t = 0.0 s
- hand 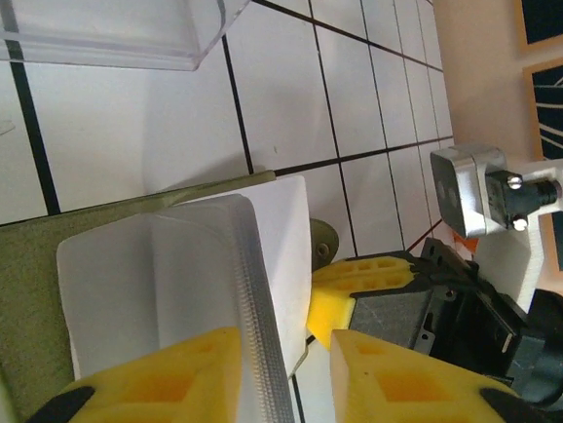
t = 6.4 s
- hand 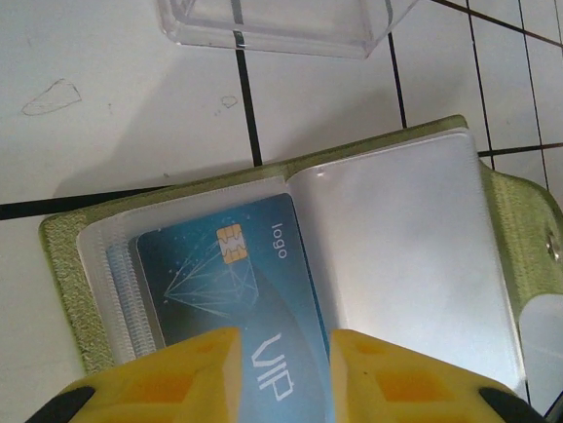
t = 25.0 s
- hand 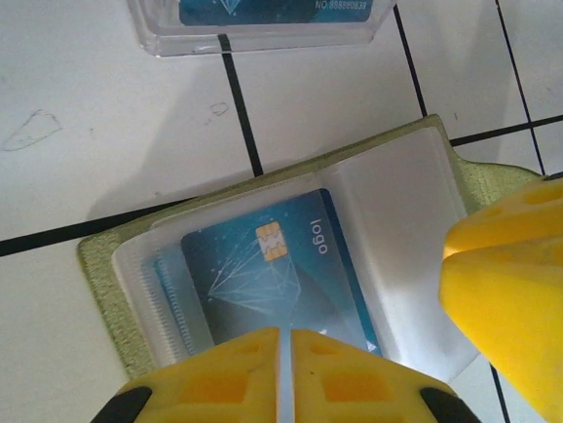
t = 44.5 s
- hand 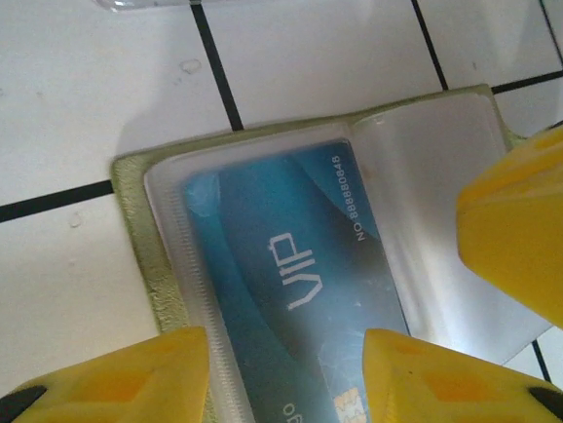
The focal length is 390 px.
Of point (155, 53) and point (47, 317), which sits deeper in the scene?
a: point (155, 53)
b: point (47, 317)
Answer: a: point (155, 53)
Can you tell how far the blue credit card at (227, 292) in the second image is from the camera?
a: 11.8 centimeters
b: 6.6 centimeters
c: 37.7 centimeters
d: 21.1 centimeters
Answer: a: 11.8 centimeters
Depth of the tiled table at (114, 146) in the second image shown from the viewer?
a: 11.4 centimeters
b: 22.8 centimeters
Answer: a: 11.4 centimeters
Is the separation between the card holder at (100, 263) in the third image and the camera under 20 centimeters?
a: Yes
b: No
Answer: a: Yes
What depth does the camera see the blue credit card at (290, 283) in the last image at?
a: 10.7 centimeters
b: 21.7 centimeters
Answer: a: 10.7 centimeters
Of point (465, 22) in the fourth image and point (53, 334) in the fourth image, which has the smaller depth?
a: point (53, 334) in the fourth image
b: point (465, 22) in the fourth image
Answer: a: point (53, 334) in the fourth image
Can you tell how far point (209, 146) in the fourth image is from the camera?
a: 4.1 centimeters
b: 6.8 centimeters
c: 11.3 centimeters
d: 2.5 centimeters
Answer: c: 11.3 centimeters
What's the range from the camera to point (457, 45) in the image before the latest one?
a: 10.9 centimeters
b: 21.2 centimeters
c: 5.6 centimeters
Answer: b: 21.2 centimeters
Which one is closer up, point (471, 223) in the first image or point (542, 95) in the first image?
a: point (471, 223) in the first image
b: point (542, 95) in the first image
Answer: a: point (471, 223) in the first image
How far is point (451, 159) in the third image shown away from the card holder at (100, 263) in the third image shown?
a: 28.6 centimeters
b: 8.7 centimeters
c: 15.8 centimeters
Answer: c: 15.8 centimeters
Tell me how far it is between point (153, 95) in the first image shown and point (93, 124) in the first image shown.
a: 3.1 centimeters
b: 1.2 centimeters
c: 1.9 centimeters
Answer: a: 3.1 centimeters
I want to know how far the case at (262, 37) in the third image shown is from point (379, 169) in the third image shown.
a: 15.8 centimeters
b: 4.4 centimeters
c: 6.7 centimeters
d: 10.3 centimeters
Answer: c: 6.7 centimeters
